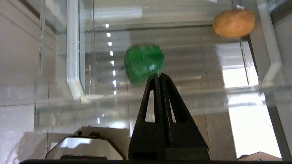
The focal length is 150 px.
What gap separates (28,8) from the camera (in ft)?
1.013

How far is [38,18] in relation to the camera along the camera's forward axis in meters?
0.339

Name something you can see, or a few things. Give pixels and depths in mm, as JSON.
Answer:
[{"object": "green pepper", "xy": [143, 62], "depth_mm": 258}]

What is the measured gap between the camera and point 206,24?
15.99 inches

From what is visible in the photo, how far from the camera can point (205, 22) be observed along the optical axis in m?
0.405

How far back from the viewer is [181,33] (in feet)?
1.313

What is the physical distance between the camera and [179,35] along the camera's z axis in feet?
1.308

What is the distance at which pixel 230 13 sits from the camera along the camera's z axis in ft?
1.030

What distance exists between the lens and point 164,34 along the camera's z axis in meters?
0.400
